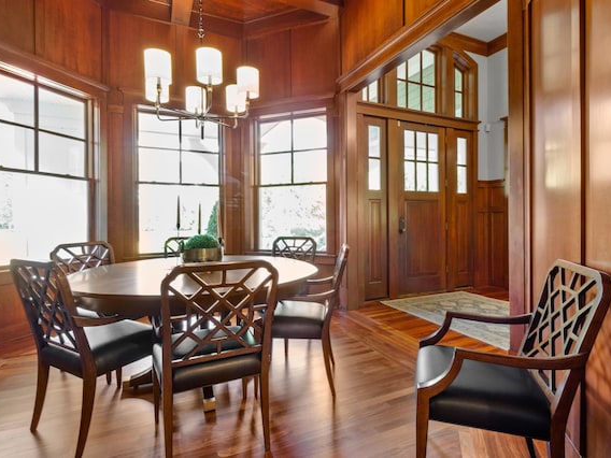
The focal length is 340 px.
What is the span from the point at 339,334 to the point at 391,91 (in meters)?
3.08

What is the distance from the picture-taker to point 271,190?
4264mm

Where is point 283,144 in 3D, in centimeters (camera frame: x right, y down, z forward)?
(-27, -104, 422)

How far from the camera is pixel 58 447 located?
61.8 inches

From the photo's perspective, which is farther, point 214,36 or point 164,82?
point 214,36

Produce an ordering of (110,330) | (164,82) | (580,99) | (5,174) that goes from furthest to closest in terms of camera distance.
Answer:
(5,174), (164,82), (110,330), (580,99)

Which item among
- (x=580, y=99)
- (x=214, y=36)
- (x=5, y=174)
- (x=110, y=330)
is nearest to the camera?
(x=580, y=99)

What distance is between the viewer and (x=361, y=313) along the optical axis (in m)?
3.80

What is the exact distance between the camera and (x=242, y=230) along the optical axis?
14.0ft

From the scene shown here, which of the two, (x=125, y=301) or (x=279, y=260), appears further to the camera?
(x=279, y=260)

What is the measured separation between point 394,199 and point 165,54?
10.2 feet

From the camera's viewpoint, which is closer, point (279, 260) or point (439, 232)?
point (279, 260)

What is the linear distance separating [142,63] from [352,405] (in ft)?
13.1

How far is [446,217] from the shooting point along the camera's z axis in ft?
15.8

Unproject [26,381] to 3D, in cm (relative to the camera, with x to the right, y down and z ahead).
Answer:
(-185, 101, 222)

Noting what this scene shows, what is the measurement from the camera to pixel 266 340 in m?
1.57

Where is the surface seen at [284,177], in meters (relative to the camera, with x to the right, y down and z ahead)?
(-0.26, -0.63, 4.23)

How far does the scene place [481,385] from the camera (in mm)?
1250

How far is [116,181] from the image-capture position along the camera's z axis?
369 cm

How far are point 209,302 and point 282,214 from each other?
278 cm

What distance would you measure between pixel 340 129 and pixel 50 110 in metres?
2.95

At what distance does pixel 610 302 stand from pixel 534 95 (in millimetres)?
1235

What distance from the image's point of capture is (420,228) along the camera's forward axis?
4.63 meters
